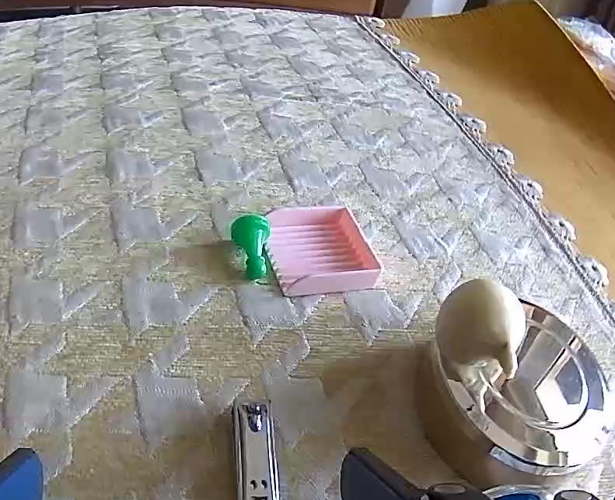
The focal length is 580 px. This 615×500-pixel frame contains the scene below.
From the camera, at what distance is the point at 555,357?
204 mm

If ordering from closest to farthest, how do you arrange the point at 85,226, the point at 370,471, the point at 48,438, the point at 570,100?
the point at 370,471 < the point at 48,438 < the point at 85,226 < the point at 570,100

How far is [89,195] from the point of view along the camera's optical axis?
247mm

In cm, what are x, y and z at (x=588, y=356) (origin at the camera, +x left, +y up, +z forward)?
(-11.2, -3.7, 20.7)

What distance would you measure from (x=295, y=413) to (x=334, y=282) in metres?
0.060

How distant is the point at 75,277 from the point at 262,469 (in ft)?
0.343

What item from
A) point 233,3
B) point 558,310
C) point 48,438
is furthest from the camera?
point 233,3

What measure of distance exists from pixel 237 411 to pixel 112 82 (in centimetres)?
23.5

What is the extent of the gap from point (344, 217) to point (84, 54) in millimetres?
222

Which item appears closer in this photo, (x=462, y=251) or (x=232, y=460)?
(x=232, y=460)

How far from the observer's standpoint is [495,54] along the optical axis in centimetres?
48.6

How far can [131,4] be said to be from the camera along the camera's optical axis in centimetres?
137.9

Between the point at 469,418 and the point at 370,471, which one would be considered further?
the point at 469,418

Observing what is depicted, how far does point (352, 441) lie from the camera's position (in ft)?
0.604

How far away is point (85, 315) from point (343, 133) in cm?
19.2

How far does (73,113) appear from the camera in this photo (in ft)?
0.974

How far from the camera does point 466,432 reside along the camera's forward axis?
0.584 ft

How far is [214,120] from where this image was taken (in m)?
0.316

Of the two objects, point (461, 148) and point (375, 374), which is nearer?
point (375, 374)

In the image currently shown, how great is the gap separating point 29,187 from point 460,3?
1.628 meters

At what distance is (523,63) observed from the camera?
0.475 m

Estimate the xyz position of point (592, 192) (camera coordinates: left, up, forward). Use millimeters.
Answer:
(-196, 43, 363)

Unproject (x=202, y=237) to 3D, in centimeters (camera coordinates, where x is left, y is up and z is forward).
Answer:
(4.4, 0.5, 24.1)
